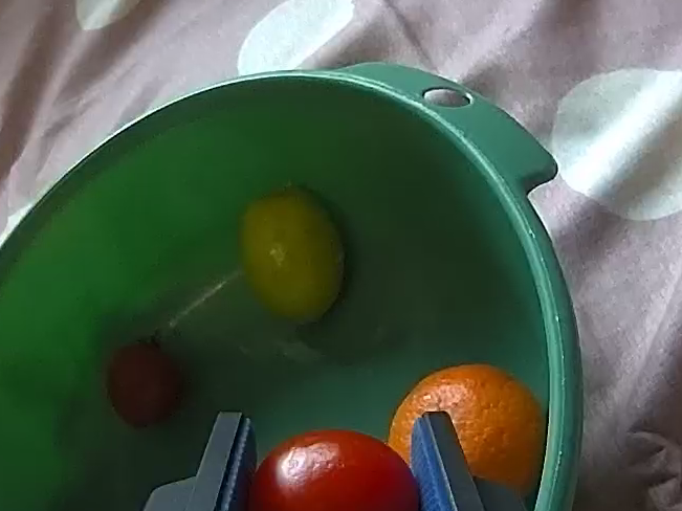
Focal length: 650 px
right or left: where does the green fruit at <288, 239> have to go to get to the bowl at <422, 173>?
right

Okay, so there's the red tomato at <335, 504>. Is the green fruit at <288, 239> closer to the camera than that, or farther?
farther

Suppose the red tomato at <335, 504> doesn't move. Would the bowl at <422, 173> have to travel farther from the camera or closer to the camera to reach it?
closer

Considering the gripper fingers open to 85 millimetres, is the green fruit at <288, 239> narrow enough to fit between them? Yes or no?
yes

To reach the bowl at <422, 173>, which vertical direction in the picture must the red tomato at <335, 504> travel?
up

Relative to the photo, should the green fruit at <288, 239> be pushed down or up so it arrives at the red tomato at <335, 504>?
down

